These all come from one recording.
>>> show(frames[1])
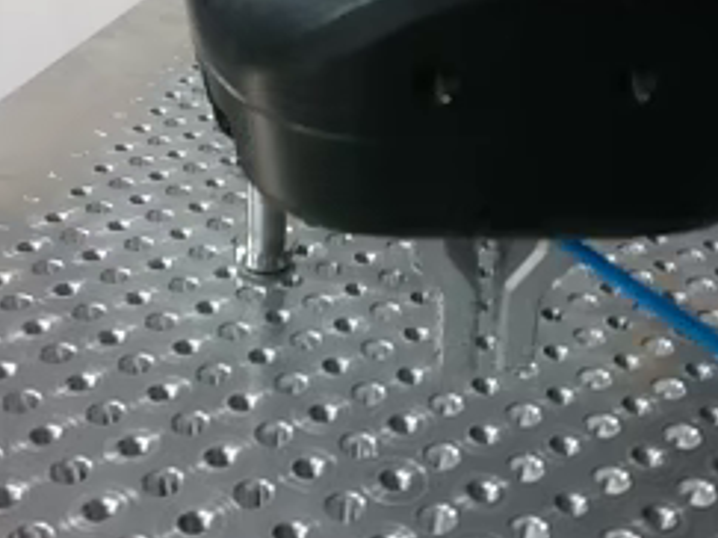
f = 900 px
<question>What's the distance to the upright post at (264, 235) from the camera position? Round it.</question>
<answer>27 cm</answer>
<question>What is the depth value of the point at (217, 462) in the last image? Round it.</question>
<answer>21 cm</answer>
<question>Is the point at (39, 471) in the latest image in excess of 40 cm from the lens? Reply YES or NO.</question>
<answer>NO</answer>
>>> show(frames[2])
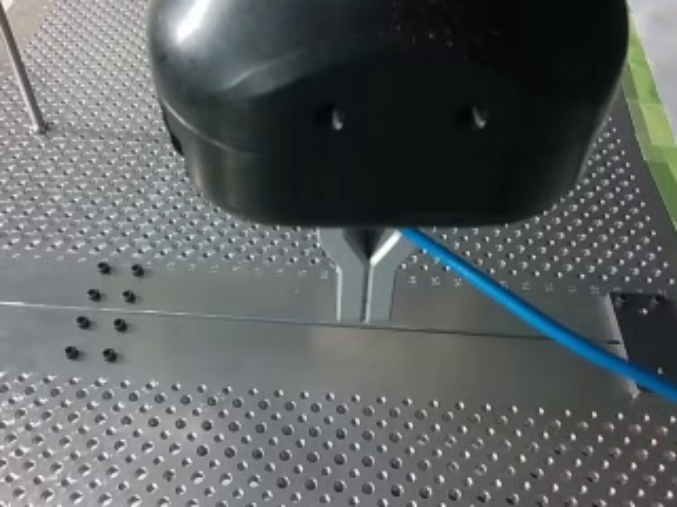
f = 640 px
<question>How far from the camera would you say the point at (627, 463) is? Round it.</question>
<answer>47 cm</answer>
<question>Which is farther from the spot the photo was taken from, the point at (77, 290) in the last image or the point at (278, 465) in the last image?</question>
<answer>The point at (77, 290) in the last image</answer>
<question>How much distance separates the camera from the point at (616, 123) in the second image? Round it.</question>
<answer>75 cm</answer>
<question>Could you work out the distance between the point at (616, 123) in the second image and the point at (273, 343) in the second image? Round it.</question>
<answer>48 cm</answer>
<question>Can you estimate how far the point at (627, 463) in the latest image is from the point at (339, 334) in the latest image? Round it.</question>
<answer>23 cm</answer>
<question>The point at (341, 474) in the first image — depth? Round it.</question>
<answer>20 cm</answer>
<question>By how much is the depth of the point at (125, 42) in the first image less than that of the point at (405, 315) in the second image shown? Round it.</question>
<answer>9 cm</answer>
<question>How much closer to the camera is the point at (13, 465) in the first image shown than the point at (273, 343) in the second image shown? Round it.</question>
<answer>32 cm</answer>
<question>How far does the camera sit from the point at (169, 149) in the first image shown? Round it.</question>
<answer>35 cm</answer>
